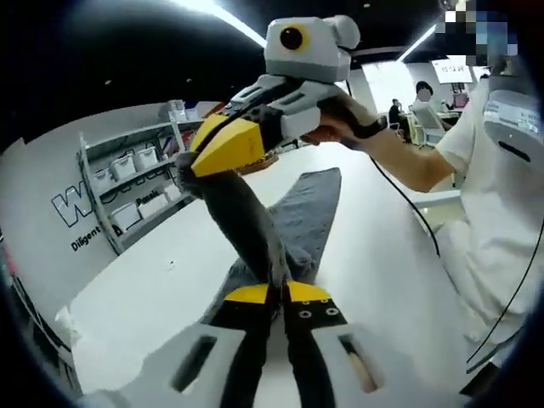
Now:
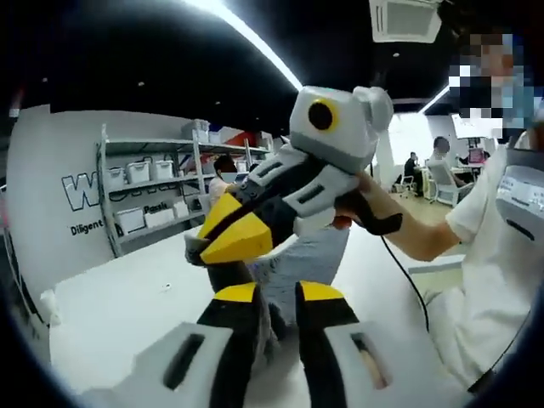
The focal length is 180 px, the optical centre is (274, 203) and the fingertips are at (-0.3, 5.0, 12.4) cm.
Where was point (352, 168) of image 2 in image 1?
[329, 78]
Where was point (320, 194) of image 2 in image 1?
[303, 98]
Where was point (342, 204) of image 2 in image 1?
[326, 111]
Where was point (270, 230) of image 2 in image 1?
[259, 127]
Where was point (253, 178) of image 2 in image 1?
[236, 100]
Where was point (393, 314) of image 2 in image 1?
[400, 239]
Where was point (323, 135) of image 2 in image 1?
[296, 54]
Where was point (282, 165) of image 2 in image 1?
[262, 88]
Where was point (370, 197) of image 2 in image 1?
[352, 109]
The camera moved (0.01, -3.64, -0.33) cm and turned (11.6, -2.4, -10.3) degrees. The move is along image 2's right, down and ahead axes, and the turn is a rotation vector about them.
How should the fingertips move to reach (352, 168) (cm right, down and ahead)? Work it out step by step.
Match in image 1: (329, 78)
Lens distortion: too large to triangulate
Depth by eye ≈ 13.8 cm
Right of the camera ≈ 6.4 cm
Down from the camera ≈ -2.9 cm
Offset = (right, down, depth) - fingertips = (6.4, -2.9, 13.8) - (-0.3, 5.0, 12.4) = (6.7, -7.9, 1.4) cm
Would the fingertips close on that exact spot? no
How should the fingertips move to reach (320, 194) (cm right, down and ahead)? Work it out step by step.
Match in image 1: (303, 98)
Lens distortion: too large to triangulate
Depth by eye ≈ 13.0 cm
Right of the camera = (x - centre x) × depth / focal length = (320 - 274) × 13.0 / 180 = 3.3 cm
Down from the camera = (y - centre y) × depth / focal length = (194 - 203) × 13.0 / 180 = -0.7 cm
Offset = (right, down, depth) - fingertips = (3.3, -0.7, 13.0) - (-0.3, 5.0, 12.4) = (3.6, -5.7, 0.6) cm
Would the fingertips close on that exact spot? no
